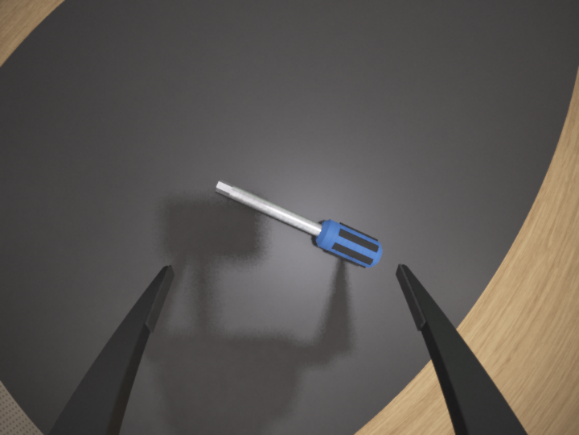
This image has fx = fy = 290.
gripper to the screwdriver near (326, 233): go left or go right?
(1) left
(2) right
(2)
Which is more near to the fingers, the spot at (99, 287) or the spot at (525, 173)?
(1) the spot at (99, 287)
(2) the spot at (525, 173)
(1)
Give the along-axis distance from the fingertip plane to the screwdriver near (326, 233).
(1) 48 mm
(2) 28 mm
(1)
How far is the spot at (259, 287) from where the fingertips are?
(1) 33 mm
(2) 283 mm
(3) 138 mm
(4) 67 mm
(4)
